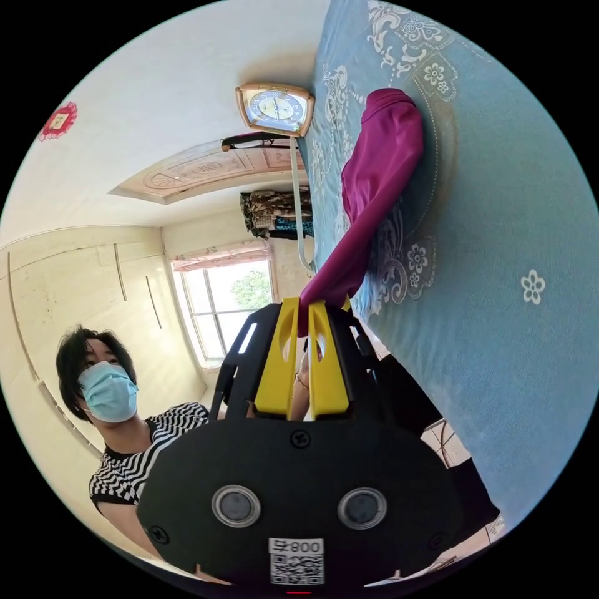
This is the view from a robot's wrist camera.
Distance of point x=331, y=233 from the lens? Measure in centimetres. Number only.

68.7

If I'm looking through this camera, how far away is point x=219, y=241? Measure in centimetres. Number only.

320.5

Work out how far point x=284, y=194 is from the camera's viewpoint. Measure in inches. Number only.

85.1

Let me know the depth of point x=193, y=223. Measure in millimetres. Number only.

3026

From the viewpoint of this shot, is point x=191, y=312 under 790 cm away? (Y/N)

Y.

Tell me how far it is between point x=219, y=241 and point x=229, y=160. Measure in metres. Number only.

2.115

